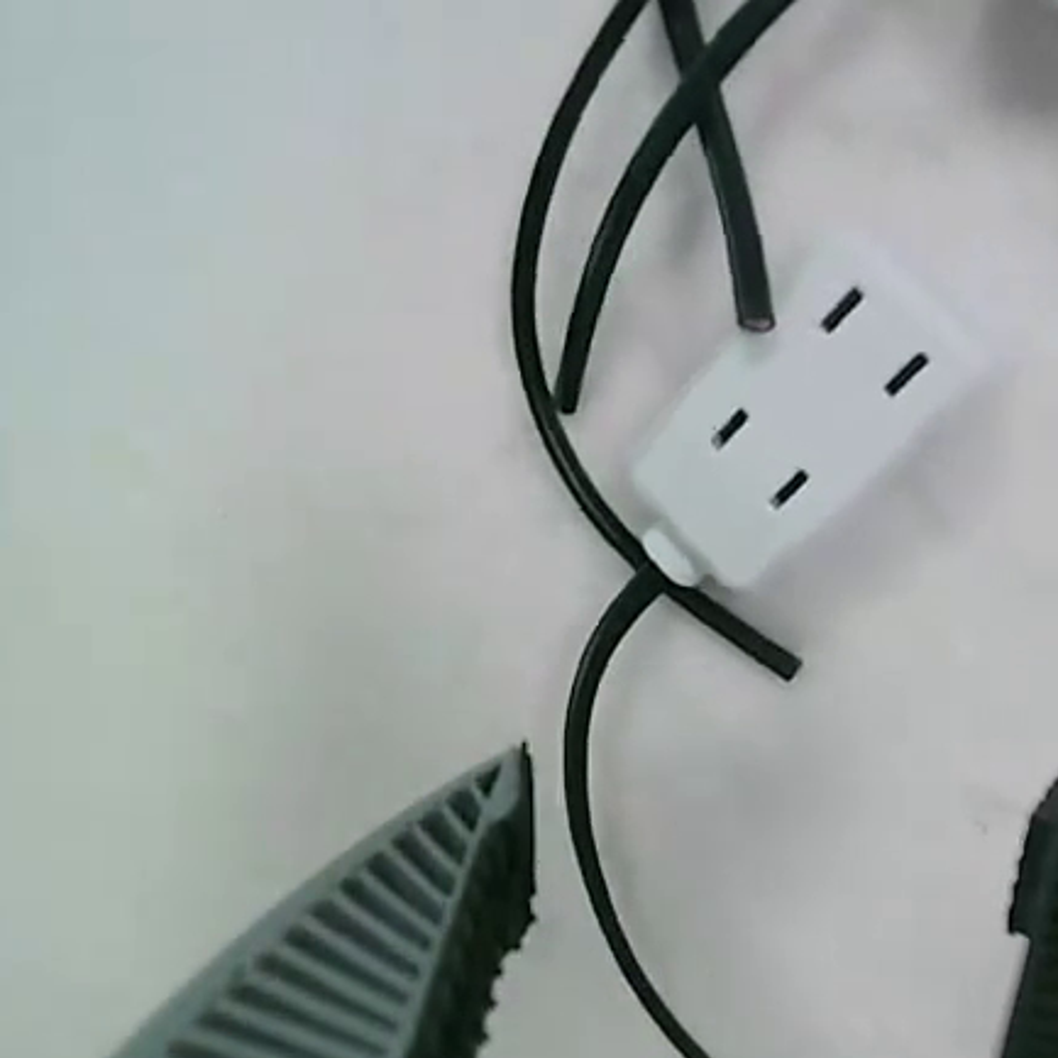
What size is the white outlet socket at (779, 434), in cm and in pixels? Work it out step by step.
Actual size ≈ 5.2 cm
Opposite edges: (672, 539), (926, 292)
Apparent size = √((926 − 672)² + (539 − 292)²) = 354 px
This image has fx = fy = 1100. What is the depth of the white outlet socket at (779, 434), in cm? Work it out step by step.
Distance from the camera = focal length × actual size ÷ apparent size = 1100 × 5.2 ÷ 354 = 16.2 cm
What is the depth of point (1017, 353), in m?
0.157
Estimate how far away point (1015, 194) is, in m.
0.153
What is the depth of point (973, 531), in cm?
16.4
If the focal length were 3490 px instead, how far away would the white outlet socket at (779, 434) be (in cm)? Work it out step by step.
Distance from the camera = focal length × actual size ÷ apparent size = 3490 × 5.2 ÷ 354 = 51.3 cm
